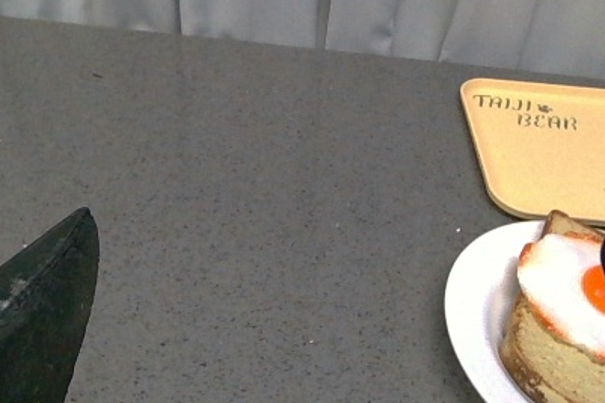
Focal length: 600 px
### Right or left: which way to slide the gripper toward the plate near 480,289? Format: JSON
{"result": "right"}

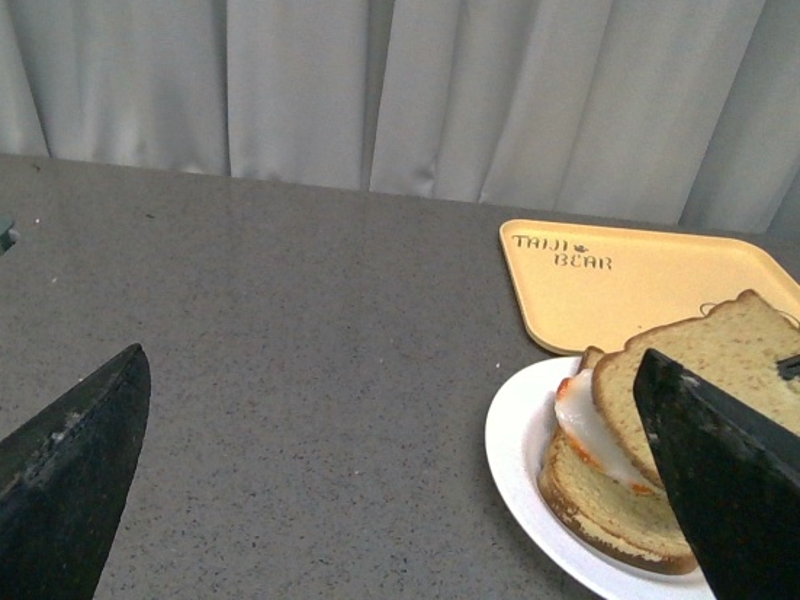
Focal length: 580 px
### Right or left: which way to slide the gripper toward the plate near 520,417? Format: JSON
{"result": "right"}

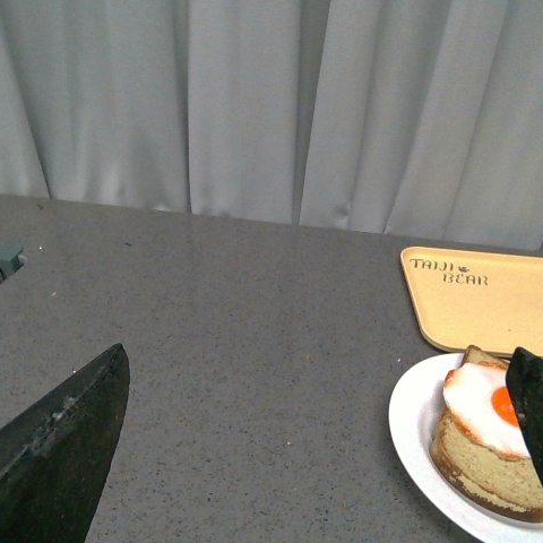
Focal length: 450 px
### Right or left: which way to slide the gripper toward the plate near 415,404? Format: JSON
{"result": "right"}

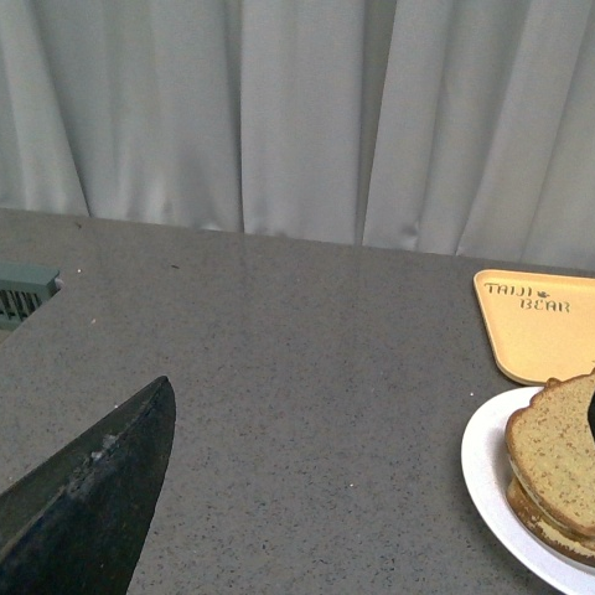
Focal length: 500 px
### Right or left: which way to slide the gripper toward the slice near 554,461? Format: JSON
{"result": "right"}

